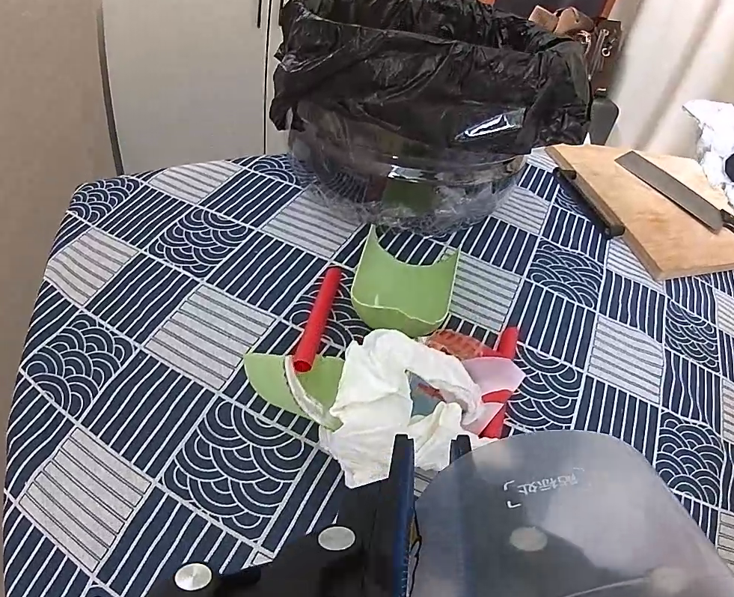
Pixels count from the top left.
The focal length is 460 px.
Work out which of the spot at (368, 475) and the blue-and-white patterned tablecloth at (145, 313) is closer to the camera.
the spot at (368, 475)

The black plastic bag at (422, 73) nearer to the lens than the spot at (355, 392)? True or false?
false

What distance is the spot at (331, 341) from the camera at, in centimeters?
32.9 cm

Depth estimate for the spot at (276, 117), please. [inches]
15.0 in

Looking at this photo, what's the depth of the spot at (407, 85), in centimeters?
28.0 cm

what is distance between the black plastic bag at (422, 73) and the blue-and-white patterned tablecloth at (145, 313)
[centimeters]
26.1 cm

